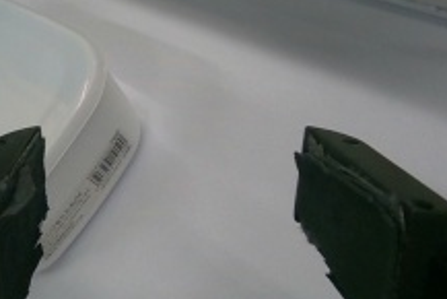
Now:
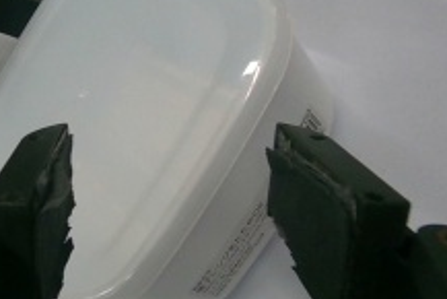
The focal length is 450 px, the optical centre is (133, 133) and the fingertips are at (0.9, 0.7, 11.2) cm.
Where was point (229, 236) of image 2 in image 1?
[56, 214]
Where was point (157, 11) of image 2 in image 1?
[22, 45]
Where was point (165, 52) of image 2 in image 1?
[25, 76]
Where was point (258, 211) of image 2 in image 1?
[79, 198]
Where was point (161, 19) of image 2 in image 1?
[24, 51]
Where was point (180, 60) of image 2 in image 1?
[34, 83]
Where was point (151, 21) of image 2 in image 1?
[17, 52]
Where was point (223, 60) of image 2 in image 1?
[62, 86]
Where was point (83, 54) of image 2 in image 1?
out of view
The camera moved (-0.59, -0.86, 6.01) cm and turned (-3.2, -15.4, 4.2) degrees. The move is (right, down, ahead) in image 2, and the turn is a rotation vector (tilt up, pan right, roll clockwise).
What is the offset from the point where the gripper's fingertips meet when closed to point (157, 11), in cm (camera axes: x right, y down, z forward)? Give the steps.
Match in image 1: (22, 45)
Lens distortion: small
Corrected for the turn = (22, 45) rotated by (3.2, 15.4, -4.2) degrees = (138, 25)
Parallax in x = 138 − 157 = -19 px
Pixels from centre = 138 − 133 = 5 px
Depth = (focal length × move right − pixels from centre × move ahead) / parallax = (450 × (-0.59) − 5 × 6.01) / (-19) = (-265.5 − 30.05) / (-19) = -295.55 / (-19) = 15.6 cm
Right of the camera = (x − centre x) × depth / focal length = (157 − 133) × 15.6 / 450 = 0.8 cm
Down from the camera = (y − centre y) × depth / focal length = (11 − 133) × 15.6 / 450 = -4.2 cm
Offset = (right, down, depth) − fingertips = (0.8, -4.2, 15.6) − (0.9, 0.7, 11.2) = (-0.1, -4.9, 4.4) cm
If I closed now, would that point be between the fingertips? no
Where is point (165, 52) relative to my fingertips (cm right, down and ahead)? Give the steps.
Match in image 1: (25, 76)
Lens distortion: small
Corrected for the turn = (25, 76) rotated by (3.2, 15.4, -4.2) degrees = (143, 56)
Parallax in x = 143 − 165 = -22 px
Pixels from centre = 143 − 133 = 10 px
Depth = (focal length × move right − pixels from centre × move ahead) / parallax = (450 × (-0.59) − 10 × 6.01) / (-22) = (-265.5 − 60.1) / (-22) = -325.6 / (-22) = 14.8 cm
Right of the camera = (x − centre x) × depth / focal length = (165 − 133) × 14.8 / 450 = 1.1 cm
Down from the camera = (y − centre y) × depth / focal length = (52 − 133) × 14.8 / 450 = -2.7 cm
Offset = (right, down, depth) − fingertips = (1.1, -2.7, 14.8) − (0.9, 0.7, 11.2) = (0.2, -3.4, 3.6) cm
If I closed now, would that point be between the fingertips? no
